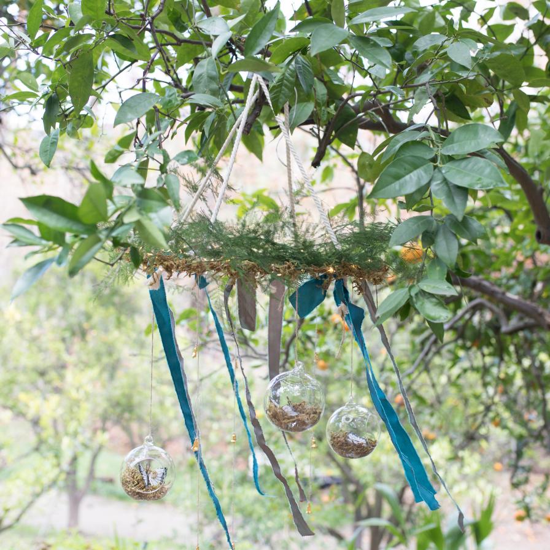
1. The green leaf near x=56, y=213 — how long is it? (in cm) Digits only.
8
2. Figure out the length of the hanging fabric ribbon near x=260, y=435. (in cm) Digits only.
40
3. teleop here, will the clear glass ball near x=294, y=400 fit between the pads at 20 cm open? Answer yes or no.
yes
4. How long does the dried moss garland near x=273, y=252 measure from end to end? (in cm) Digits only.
35
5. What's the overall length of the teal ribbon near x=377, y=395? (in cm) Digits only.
39
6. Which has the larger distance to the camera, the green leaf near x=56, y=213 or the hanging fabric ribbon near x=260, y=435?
hanging fabric ribbon
